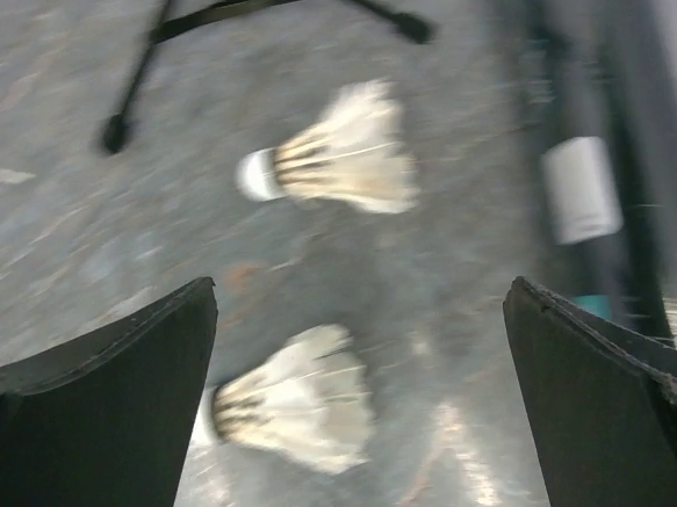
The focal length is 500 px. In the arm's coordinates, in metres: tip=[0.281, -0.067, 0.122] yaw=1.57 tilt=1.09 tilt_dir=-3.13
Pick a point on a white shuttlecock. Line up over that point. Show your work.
White shuttlecock: pixel (294, 408)
Going straight down, the gripper lands at: (368, 305)
Gap right in the picture ~ -0.029 m
Gap up in the picture ~ -0.045 m
Picture right, in the arm's axes = (cos(yaw), sin(yaw)) = (cos(1.57), sin(1.57)) = (0.001, 1.000)
Picture up, in the arm's axes = (-sin(yaw), cos(yaw)) = (-1.000, 0.001)
Move = gap right * picture right + gap up * picture up = -0.029 * (0.001, 1.000) + (-0.045) * (-1.000, 0.001) = (0.045, -0.029) m
Target = tip + move = (0.281, -0.067) + (0.045, -0.029) = (0.326, -0.096) m
Distance to move = sqrt(0.045**2 + (-0.029)**2) = 0.054 m
Already lined up (within 0.02 m)? 0.054 >= 0.02, so no
